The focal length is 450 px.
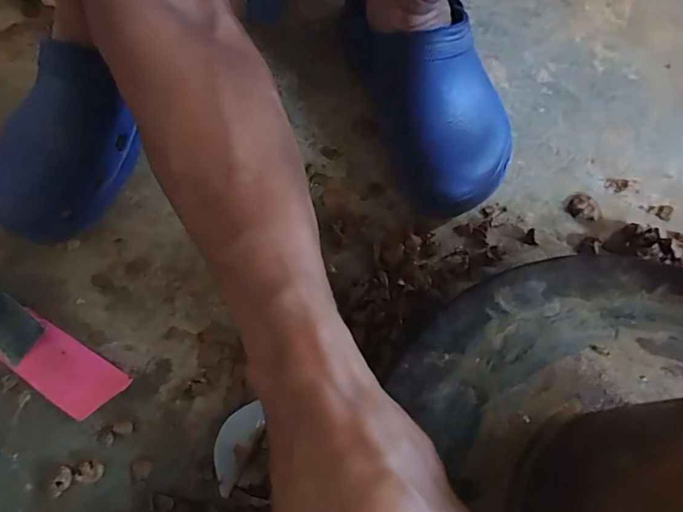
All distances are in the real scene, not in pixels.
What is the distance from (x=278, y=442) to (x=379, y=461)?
0.155 ft

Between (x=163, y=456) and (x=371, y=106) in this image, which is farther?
(x=371, y=106)

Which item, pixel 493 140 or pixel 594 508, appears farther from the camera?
pixel 493 140

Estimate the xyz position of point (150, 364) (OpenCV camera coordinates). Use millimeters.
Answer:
(-153, 87, 343)

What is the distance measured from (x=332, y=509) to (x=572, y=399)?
190 mm

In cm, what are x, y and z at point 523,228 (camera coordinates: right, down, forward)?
(16.3, -2.3, 43.9)

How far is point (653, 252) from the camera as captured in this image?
423 mm

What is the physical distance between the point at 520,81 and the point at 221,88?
1.260 ft

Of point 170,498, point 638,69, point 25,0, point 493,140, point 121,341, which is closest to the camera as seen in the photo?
point 170,498

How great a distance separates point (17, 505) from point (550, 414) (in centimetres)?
36.6

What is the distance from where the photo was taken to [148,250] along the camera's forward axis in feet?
1.258

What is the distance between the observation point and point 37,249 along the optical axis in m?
0.360

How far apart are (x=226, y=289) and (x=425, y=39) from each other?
0.978 feet

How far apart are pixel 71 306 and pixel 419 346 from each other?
0.277 meters

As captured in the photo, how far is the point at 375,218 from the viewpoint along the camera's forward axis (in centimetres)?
42.2

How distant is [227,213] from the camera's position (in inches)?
8.08

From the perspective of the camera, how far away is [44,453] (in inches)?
12.01

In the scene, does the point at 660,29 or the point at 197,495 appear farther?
the point at 660,29

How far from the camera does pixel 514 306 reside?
0.989 ft

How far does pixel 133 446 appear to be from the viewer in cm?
31.5

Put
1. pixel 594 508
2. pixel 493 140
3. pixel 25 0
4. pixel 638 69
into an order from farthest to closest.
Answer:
pixel 638 69 > pixel 25 0 > pixel 493 140 > pixel 594 508

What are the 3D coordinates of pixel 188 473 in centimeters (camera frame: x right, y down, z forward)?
(-11.2, 16.0, 31.0)

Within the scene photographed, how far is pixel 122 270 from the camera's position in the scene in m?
0.373
